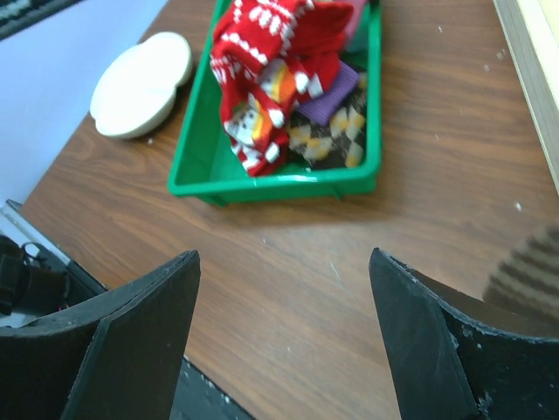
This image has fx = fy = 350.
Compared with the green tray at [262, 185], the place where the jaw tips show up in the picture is lower.
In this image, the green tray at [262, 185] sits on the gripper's left.
